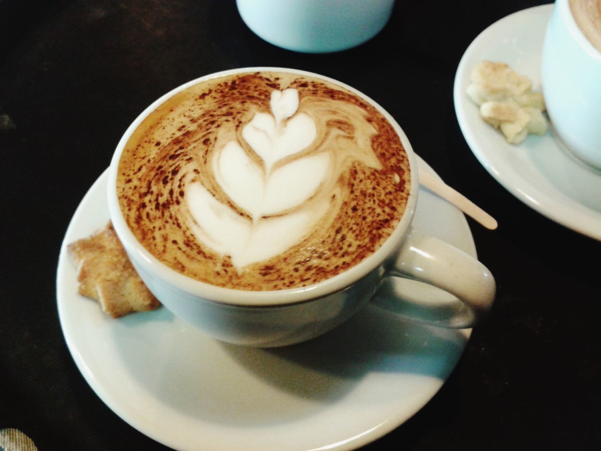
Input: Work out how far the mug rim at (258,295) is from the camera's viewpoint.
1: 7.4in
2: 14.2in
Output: 1: 7.4in
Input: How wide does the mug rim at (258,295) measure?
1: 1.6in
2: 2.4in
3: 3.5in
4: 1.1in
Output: 3: 3.5in
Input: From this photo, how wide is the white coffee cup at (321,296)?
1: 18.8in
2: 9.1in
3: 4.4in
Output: 3: 4.4in
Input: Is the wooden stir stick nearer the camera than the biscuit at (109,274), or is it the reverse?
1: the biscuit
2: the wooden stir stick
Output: 1: the biscuit
